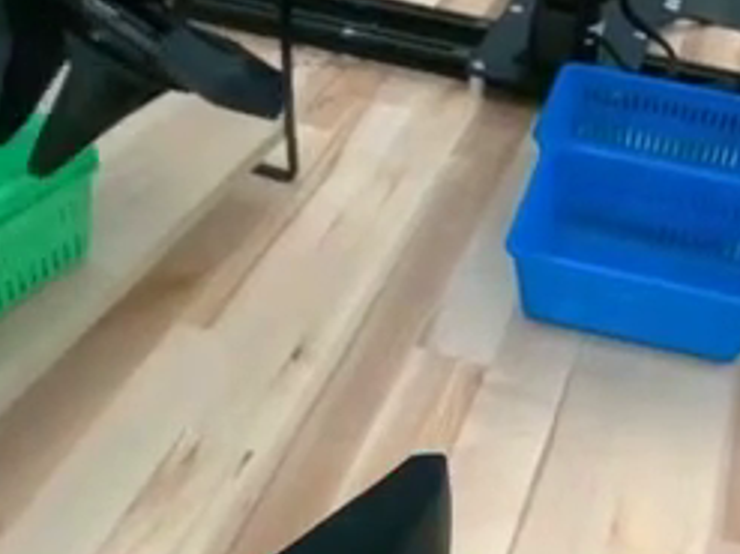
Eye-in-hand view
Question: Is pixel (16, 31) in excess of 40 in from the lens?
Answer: no

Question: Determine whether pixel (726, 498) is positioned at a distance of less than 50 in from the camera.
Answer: yes

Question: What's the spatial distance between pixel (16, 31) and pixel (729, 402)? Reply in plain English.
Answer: Approximately 16 in.

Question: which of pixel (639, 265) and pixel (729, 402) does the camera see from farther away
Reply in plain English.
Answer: Pixel (639, 265), I'd say.

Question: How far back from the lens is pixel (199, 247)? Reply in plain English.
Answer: 24 in from the camera.

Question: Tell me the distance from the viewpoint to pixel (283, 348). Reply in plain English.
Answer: Its depth is about 22 in.

